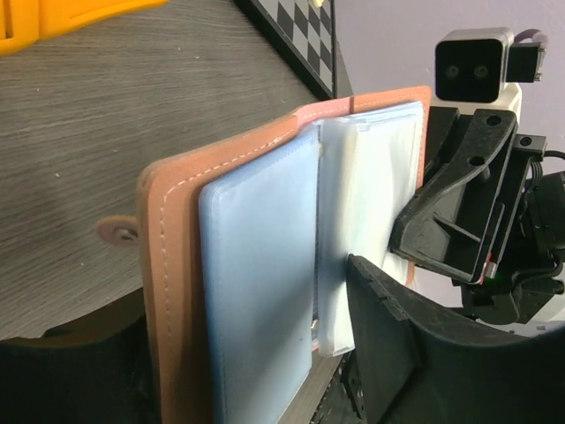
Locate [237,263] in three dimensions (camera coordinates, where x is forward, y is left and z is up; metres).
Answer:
(0.089, 0.011, -0.012)

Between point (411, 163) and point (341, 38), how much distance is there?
0.608 m

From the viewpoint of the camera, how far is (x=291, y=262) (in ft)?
0.380

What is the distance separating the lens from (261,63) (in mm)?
436

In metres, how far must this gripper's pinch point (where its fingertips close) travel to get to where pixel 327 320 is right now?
0.030

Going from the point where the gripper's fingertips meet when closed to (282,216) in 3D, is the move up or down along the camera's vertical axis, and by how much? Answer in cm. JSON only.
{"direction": "up", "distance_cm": 1.7}

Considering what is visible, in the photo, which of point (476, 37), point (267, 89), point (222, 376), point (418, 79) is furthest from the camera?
point (418, 79)

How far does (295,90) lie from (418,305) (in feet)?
1.456

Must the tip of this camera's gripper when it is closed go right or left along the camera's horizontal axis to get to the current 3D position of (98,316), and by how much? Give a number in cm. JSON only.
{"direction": "left", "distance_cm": 3.7}

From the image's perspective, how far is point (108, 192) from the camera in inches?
9.55

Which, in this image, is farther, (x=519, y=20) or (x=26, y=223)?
(x=519, y=20)

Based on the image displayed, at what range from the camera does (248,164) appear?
0.296 ft

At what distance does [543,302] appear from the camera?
31.5cm

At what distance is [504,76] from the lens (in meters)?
0.240

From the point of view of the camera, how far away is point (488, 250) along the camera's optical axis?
212 millimetres

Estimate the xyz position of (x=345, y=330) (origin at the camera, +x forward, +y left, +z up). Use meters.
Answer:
(0.151, -0.025, -0.047)

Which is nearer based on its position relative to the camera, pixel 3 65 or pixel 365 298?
pixel 365 298

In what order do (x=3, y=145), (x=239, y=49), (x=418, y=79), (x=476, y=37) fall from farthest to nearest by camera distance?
(x=418, y=79)
(x=239, y=49)
(x=476, y=37)
(x=3, y=145)

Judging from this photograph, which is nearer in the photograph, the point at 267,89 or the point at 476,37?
the point at 476,37

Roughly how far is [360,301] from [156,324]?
0.065 m

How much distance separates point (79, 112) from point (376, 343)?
0.225 meters

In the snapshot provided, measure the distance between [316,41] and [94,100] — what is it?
1.222 feet

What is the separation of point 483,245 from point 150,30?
28.3 cm

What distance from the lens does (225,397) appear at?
0.307 feet

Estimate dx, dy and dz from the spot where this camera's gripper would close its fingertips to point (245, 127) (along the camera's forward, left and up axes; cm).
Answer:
(23.9, 3.4, 10.4)

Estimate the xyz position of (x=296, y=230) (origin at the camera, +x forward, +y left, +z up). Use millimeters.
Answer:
(115, -4, -5)

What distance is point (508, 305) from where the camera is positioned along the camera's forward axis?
1.006ft
